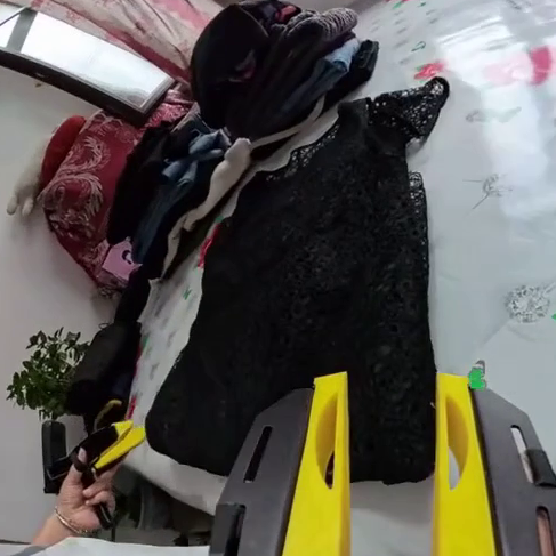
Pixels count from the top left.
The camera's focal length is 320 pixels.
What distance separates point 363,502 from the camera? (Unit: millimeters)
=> Approximately 227 mm.
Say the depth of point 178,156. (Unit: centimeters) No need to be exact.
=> Approximately 99 cm.
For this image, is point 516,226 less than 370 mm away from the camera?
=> Yes.
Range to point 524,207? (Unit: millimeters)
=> Approximately 255 mm.
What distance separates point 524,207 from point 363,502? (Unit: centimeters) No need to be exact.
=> Approximately 33 cm.
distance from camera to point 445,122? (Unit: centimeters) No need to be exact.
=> Approximately 42 cm.
